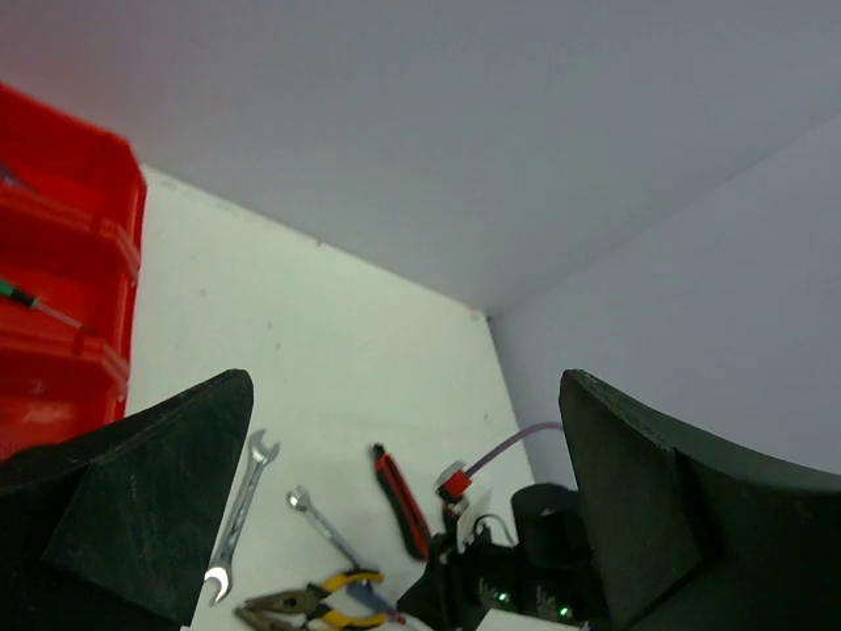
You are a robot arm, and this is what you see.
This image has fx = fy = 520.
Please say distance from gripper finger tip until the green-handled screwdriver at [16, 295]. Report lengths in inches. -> 17 in
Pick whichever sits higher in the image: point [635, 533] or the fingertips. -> The fingertips
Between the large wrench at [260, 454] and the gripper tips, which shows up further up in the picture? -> The gripper tips
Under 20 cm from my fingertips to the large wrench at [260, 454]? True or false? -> False
